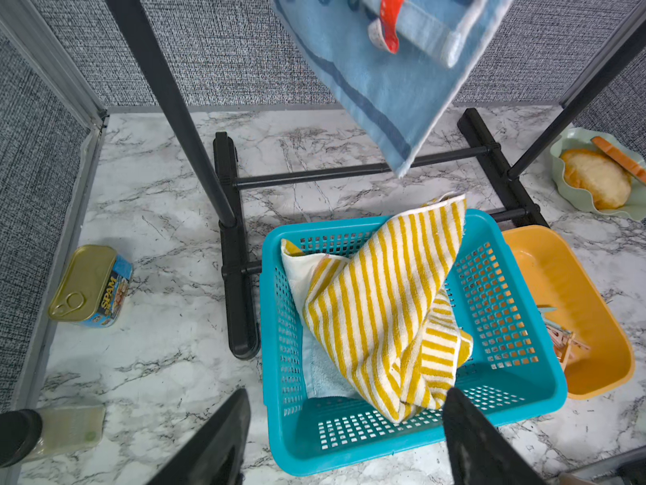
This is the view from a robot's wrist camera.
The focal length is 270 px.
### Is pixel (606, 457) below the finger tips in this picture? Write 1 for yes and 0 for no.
1.

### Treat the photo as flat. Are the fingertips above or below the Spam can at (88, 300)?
The fingertips appear below the Spam can at (88, 300) in the photo.

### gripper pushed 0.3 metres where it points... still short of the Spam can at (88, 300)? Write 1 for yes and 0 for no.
0

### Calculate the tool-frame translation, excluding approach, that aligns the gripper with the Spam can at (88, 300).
It's 0.320 metres left and 0.121 metres down in the gripper's frame.

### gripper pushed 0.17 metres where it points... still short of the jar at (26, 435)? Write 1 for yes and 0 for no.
0

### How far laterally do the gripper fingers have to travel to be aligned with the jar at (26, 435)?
Probably 0.273 metres left.

